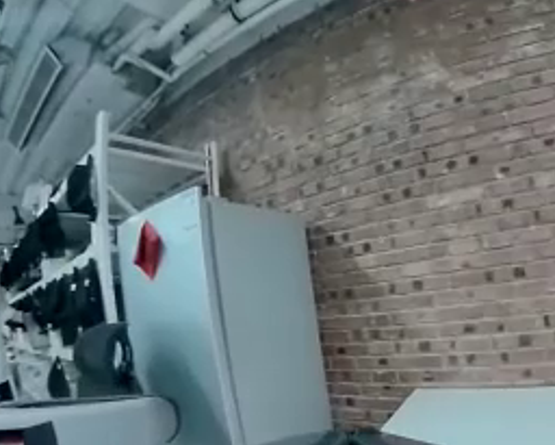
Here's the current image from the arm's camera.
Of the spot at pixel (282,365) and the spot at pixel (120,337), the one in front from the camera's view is the spot at pixel (120,337).
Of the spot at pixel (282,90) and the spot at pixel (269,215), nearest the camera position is the spot at pixel (269,215).
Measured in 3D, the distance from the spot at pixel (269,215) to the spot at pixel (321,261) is 33 centimetres.
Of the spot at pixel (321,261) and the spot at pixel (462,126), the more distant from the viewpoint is the spot at pixel (321,261).
